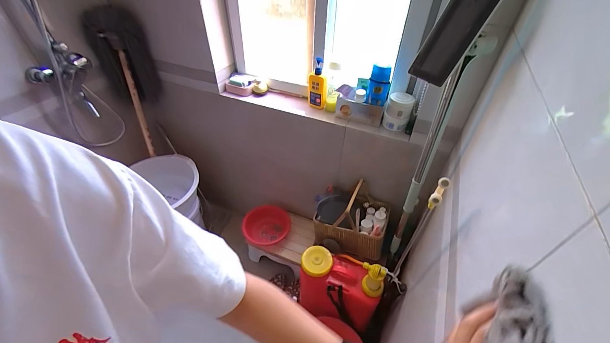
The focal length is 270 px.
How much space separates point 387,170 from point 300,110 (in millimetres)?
454

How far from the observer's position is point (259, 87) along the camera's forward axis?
120.4 centimetres

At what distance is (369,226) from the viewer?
3.808ft

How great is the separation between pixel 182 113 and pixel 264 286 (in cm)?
125.4

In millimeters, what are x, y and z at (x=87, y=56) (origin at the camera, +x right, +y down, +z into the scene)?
(-925, -492, 1149)

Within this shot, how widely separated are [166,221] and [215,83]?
109.4cm

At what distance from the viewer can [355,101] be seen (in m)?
1.032

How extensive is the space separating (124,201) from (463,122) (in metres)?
0.955

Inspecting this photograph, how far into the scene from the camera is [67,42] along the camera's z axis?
3.601ft

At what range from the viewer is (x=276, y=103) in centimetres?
117.5

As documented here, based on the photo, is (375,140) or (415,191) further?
(375,140)

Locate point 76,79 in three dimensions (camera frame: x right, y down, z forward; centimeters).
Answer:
(-89.6, -36.0, 105.7)

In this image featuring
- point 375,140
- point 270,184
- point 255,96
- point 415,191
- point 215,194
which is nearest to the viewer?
point 415,191

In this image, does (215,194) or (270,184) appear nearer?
(270,184)

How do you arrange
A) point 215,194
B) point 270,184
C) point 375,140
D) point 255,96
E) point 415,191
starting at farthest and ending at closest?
point 215,194 → point 270,184 → point 255,96 → point 375,140 → point 415,191

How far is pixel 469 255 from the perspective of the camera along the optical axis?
84.1 cm

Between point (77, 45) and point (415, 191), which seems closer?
point (415, 191)

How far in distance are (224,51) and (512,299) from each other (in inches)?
49.98

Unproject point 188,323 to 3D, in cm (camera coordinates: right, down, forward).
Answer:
(-54.0, 70.4, 124.8)

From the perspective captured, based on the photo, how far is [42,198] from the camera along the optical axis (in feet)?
0.572

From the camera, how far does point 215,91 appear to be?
4.075 feet

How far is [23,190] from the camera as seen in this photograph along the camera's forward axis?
0.548 ft

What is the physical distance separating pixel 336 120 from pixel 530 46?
0.678 metres
